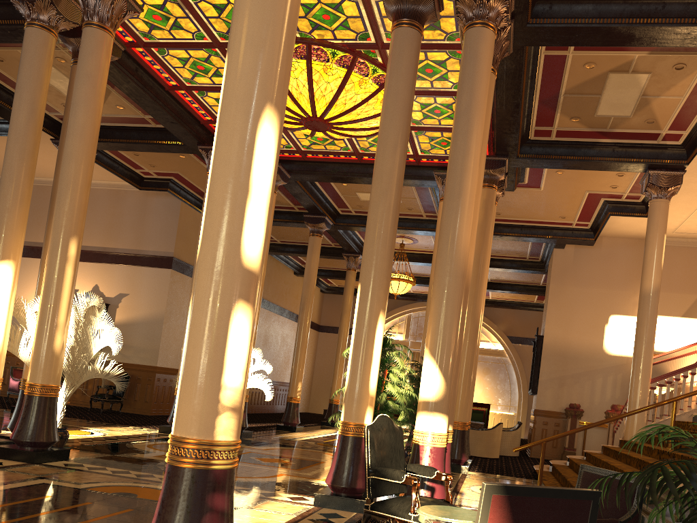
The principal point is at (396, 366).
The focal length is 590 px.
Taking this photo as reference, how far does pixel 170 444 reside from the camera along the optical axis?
307 cm

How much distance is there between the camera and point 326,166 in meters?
13.0

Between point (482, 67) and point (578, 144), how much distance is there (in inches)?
196

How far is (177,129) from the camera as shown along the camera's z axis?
11466 millimetres

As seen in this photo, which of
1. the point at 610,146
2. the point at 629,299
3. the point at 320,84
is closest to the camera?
the point at 320,84

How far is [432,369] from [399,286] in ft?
40.4

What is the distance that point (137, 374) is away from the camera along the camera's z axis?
1606cm

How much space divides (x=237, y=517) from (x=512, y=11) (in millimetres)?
6297

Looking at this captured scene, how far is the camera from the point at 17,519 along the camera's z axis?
14.7ft

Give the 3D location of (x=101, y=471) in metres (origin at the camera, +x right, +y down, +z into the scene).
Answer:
(-3.40, 1.21, 6.87)

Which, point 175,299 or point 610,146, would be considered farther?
point 175,299

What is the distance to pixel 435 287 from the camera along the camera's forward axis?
20.9ft

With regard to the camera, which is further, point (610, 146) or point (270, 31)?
point (610, 146)

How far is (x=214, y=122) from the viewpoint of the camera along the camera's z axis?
11.6m

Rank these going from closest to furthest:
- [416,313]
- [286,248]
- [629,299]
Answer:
[629,299] → [286,248] → [416,313]

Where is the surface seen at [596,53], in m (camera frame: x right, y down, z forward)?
(2.68, -4.26, 8.05)

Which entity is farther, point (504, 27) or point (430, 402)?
point (504, 27)

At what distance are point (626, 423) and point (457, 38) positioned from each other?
23.2ft

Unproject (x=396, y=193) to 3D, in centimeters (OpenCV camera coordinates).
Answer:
(-1, -191, 652)

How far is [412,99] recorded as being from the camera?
21.7ft

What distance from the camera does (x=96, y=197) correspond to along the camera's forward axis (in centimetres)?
1667

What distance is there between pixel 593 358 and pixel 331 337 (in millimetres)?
15645

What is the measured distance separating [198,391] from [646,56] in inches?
313
